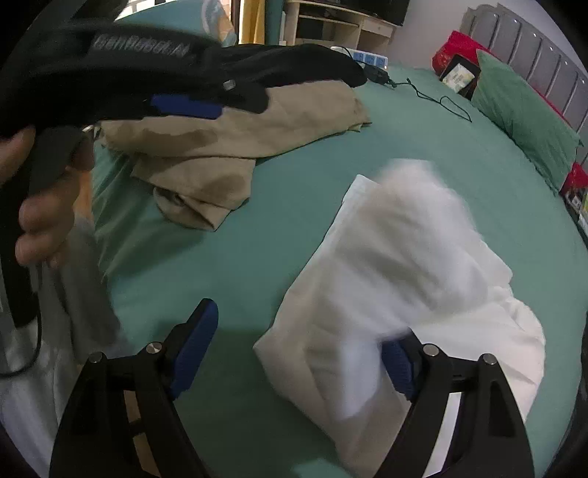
- farther item, the tan garment @ (228, 147) vs the white garment @ (397, 265): tan garment
- larger camera distance pixel (203, 395) or pixel (287, 281): pixel (287, 281)
- deeper object, the bed @ (257, 228) vs pixel (373, 285): bed @ (257, 228)
- distance from camera to pixel (334, 97) (mm): 233
- true distance the white garment @ (397, 265) to the bed @ (257, 228) (mm): 121
- distance between pixel (225, 372) and the tan garment @ (228, 147) (mm): 179
- line length pixel (382, 74) to pixel (203, 395) (mm): 683
